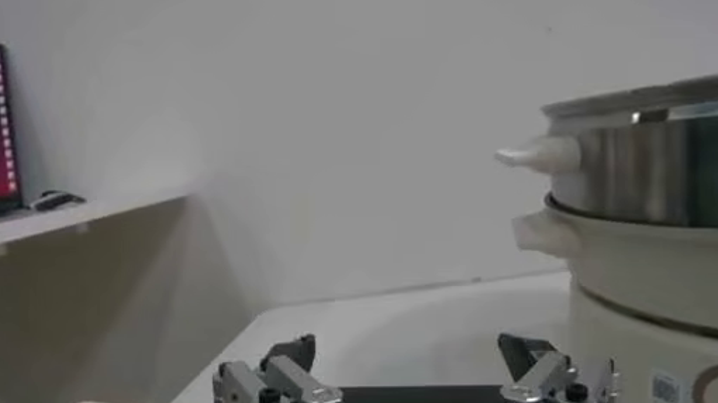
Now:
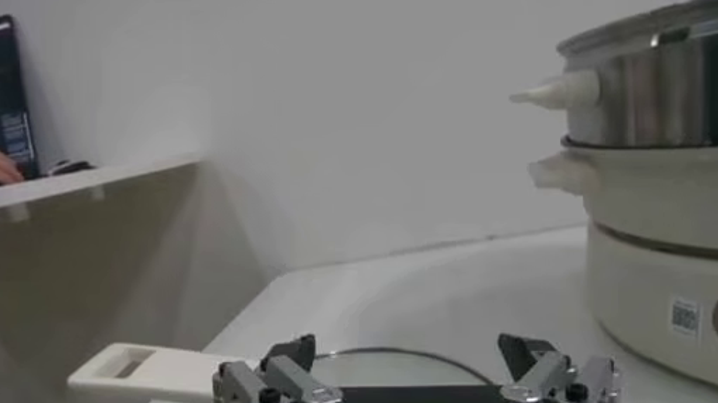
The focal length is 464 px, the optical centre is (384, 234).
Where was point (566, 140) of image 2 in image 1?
[549, 199]
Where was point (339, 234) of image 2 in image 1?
[326, 271]
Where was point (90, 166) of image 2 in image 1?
[76, 199]
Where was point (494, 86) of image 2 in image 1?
[483, 130]
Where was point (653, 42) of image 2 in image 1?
[634, 120]
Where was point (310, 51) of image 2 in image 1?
[301, 89]
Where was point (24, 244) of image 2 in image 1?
[3, 271]
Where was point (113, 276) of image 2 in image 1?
[93, 307]
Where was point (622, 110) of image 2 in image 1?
[604, 180]
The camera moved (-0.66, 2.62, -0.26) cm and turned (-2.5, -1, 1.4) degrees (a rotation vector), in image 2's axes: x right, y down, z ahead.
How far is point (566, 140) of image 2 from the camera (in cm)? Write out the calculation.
In image 1: (549, 199)
Lens distortion: small
With the camera's turn undone = (549, 199) rotated by (2.5, 1, -1.4) degrees = (558, 174)
Shift in y = 174 - 140 = 34 px
Pixels from centre = 174 - 234 = -60 px
Depth = (focal length · move down - pixels from centre · move ahead) / shift = (464 · 2.62 - (-60) · (-0.26)) / 34 = (1215.68 - 15.6) / 34 = 1200.08 / 34 = 35.3 cm
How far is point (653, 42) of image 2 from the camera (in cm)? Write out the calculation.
In image 1: (634, 120)
Lens distortion: small
With the camera's turn undone = (634, 120) rotated by (2.5, 1, -1.4) degrees = (644, 91)
Shift in y = 91 - 42 = 49 px
Pixels from centre = 91 - 234 = -143 px
Depth = (focal length · move down - pixels from centre · move ahead) / shift = (464 · 2.62 - (-143) · (-0.26)) / 49 = (1215.68 - 37.18) / 49 = 1178.5 / 49 = 24.1 cm
